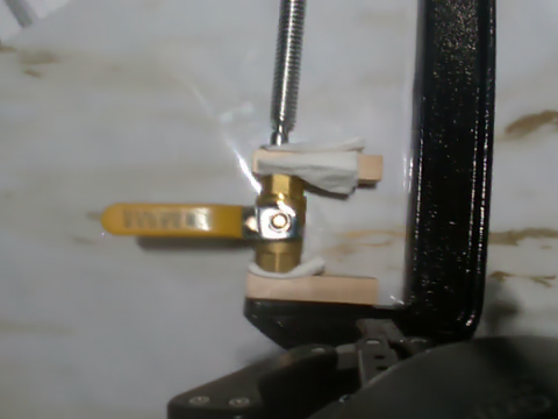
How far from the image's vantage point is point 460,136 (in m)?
0.32

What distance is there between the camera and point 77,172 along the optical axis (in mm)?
328

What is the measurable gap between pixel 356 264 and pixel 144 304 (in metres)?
0.13

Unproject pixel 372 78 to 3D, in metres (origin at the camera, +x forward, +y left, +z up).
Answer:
(0.330, -0.059, 0.082)

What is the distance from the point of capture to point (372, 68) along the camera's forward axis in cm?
33.0

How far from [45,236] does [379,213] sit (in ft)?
0.68

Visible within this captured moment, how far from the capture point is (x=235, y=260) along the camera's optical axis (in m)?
0.32

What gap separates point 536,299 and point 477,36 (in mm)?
165

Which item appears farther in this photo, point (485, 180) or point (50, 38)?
point (50, 38)

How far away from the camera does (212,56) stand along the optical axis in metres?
0.33

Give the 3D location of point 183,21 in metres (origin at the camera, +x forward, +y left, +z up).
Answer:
(0.334, 0.060, 0.118)

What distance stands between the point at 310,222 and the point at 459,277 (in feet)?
0.31

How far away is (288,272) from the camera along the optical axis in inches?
11.66

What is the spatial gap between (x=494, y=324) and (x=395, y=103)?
0.489ft

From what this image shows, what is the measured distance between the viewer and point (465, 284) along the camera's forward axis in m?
0.31

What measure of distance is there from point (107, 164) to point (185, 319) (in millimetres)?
107

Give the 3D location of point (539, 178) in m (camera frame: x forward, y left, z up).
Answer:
(0.325, -0.162, 0.019)

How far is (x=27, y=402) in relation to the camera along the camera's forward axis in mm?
321

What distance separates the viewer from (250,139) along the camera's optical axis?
32.8cm
